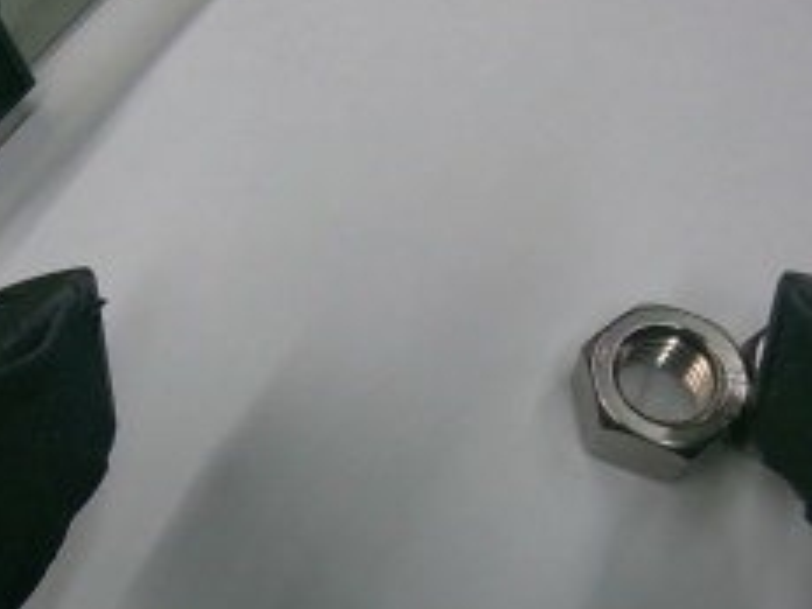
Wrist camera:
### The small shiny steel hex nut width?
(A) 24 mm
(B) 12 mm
(A) 24 mm

